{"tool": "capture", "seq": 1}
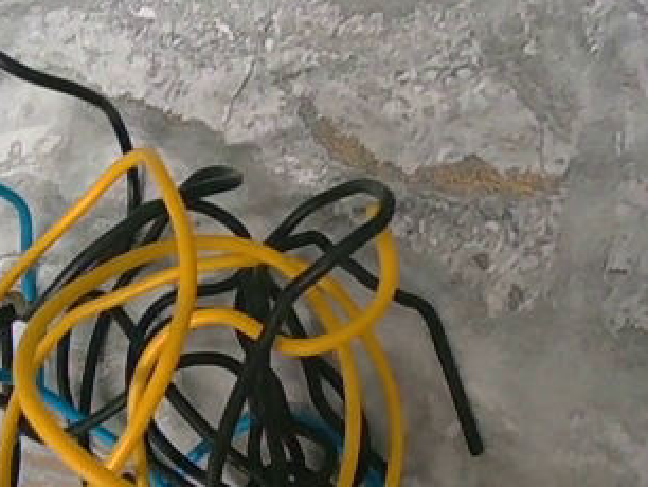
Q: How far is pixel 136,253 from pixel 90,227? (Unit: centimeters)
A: about 2.7 cm
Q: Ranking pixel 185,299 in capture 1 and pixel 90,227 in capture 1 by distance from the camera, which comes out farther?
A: pixel 90,227 in capture 1
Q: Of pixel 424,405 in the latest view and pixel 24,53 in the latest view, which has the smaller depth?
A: pixel 424,405 in the latest view
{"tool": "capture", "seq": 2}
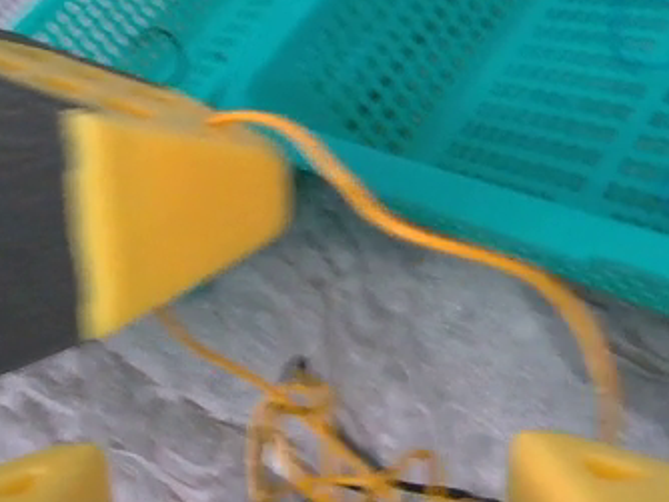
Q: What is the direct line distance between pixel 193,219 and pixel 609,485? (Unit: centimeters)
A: about 7.2 cm
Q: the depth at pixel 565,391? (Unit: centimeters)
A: about 31.8 cm
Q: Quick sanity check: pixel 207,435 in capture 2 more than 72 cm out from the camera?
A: no
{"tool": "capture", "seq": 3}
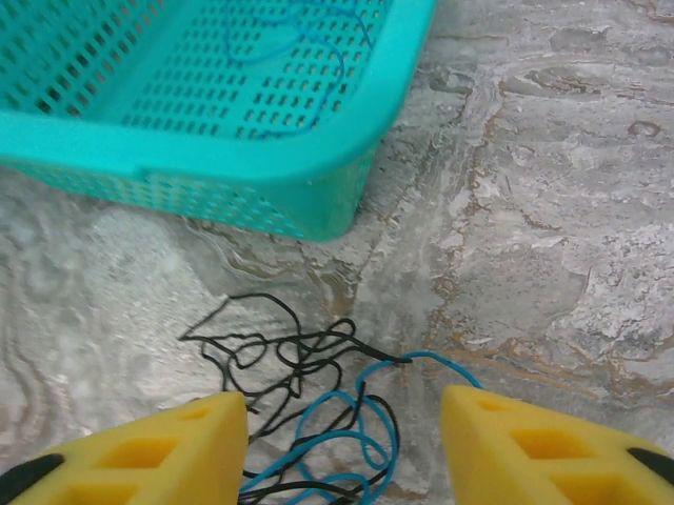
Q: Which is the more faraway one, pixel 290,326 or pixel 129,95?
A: pixel 129,95
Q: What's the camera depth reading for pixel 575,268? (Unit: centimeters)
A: about 18.1 cm
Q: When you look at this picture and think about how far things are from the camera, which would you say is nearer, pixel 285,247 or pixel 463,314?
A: pixel 463,314
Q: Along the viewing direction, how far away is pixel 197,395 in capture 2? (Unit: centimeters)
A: about 40.1 cm
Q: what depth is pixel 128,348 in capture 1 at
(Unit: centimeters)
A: about 13.3 cm
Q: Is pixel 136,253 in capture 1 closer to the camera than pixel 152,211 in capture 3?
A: yes
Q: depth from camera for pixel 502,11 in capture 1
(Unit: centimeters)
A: about 11.4 cm
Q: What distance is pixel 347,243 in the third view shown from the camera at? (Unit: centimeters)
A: about 20.7 cm
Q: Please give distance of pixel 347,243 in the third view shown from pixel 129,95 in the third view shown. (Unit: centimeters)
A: about 20.4 cm
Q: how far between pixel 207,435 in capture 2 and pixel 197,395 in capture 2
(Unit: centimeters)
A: about 2.5 cm
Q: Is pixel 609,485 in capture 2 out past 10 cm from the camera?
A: no
